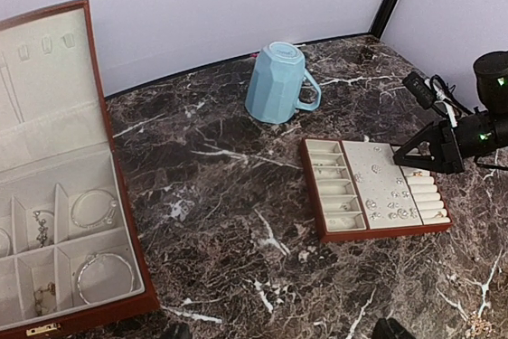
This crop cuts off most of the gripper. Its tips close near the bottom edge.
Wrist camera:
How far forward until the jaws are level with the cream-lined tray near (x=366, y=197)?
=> 0.293 metres
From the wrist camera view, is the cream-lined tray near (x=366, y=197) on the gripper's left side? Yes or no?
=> No
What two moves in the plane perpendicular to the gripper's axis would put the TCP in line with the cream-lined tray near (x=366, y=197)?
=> Right: 0.115 metres, down: 0.105 metres
